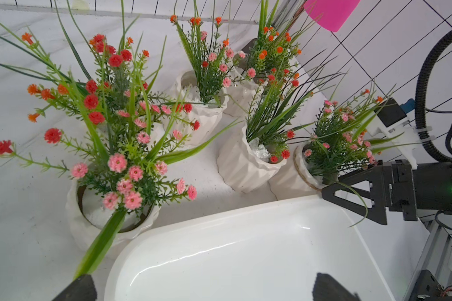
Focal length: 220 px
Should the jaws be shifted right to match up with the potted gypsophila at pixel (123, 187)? No
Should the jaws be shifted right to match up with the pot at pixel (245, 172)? Yes
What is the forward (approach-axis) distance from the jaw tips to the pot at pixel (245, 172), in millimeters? Roughly 222 millimeters.
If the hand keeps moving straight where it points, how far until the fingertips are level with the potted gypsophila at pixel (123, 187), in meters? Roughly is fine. Roughly 0.06 meters ahead of the tips.
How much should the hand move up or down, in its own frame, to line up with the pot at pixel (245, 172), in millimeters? Shift 79 millimeters down.
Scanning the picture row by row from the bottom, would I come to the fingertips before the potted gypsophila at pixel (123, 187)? Yes.
